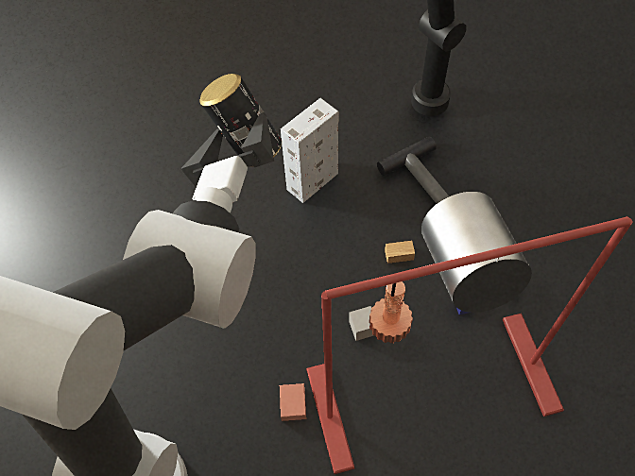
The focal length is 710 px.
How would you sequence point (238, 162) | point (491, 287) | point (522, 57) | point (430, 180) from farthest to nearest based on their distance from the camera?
point (522, 57), point (430, 180), point (238, 162), point (491, 287)

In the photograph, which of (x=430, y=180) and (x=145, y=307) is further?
(x=430, y=180)

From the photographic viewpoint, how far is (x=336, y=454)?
1.011m

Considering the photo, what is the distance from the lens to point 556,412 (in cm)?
103.7

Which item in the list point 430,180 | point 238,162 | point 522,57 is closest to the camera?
point 238,162

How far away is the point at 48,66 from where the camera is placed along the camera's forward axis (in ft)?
4.655

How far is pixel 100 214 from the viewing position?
1239mm

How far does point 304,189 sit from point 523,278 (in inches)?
20.82

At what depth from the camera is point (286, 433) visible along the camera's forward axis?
1.040 metres

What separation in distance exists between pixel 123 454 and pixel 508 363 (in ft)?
1.927

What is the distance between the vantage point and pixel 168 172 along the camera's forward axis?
1.282 m

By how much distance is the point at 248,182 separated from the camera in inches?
49.85

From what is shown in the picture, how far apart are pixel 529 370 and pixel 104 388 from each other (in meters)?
0.660

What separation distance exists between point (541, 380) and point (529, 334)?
7.3 cm

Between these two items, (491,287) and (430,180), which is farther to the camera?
(430,180)

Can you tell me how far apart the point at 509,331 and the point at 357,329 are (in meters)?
0.238

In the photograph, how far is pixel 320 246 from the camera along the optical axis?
1197 mm

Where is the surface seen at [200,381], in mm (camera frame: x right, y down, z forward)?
(-178, 218, 1083)

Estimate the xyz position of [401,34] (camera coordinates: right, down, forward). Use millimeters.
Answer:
(170, -413, 1442)

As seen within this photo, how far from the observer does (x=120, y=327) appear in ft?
2.157

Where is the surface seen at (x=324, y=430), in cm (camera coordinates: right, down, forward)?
(1.0, 27.8, 102.9)

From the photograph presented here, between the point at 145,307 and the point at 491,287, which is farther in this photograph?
the point at 491,287

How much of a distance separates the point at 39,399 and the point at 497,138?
3.162 ft
